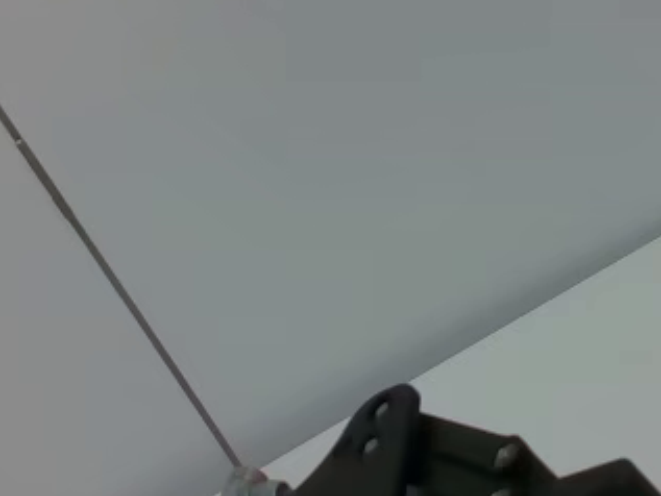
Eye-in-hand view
Guess how far the spot at (242, 53) is from the lens. Tell me briefly. Its depth is about 60.5 cm.
Kindly provide the distance between the spot at (194, 278) and the spot at (578, 282). Tell me briefly. Best guess: 21.2 cm.
Let me know the depth of the spot at (265, 67). Tell me briefly. Roughly 61.0 cm.
Quick one: depth of the spot at (395, 301)? Tell me briefly. Maybe 68.0 cm.
What is the distance between the camera and the spot at (211, 413)? Tell me briefly. 68.1 cm or so.
Estimate the camera's range to the spot at (578, 282). Tell me briefly. 69.5 cm, roughly.
